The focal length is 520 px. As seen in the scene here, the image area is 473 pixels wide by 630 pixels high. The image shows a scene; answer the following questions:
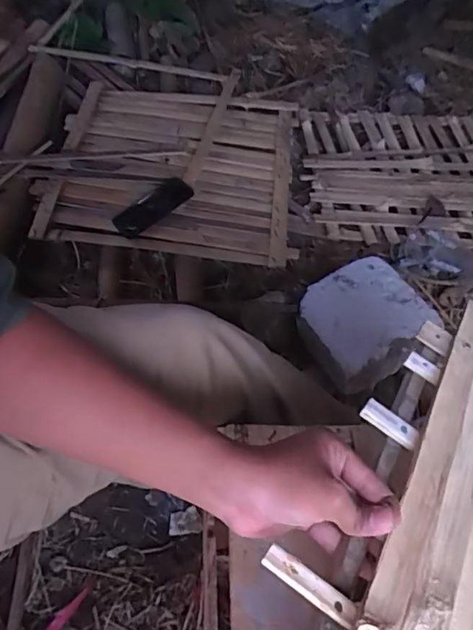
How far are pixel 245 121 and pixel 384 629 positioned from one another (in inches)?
41.53

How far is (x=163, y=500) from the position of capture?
807 mm

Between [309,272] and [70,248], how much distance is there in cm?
48.2

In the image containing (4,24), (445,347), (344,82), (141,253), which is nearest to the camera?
(445,347)

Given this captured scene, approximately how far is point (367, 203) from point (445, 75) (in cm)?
74.4

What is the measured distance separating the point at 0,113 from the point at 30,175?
0.807ft

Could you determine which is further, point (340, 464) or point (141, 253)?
point (141, 253)

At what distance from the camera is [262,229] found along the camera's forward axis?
40.27 inches

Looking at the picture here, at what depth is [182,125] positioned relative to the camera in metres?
1.138

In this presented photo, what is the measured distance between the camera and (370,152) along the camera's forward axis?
1.296 meters

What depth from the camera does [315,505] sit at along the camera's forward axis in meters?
0.356

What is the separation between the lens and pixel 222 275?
102.5cm

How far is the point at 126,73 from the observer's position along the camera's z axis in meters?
1.263

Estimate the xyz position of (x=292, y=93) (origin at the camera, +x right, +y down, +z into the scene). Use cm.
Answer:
(14.7, -57.9, 137.0)

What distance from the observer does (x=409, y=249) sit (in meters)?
1.106

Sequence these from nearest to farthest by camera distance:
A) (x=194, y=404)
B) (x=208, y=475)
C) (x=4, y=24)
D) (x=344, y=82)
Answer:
(x=208, y=475) → (x=194, y=404) → (x=4, y=24) → (x=344, y=82)

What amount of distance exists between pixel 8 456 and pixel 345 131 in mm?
1194

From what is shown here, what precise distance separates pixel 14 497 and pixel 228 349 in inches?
9.03

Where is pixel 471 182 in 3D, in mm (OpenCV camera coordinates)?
(561, -317, 1263)

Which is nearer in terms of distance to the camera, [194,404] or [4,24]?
[194,404]

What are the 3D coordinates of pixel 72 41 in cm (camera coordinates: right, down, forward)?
(-39.1, -65.3, 123.2)

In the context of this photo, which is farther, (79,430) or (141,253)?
(141,253)

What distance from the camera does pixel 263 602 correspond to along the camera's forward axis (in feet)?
1.375
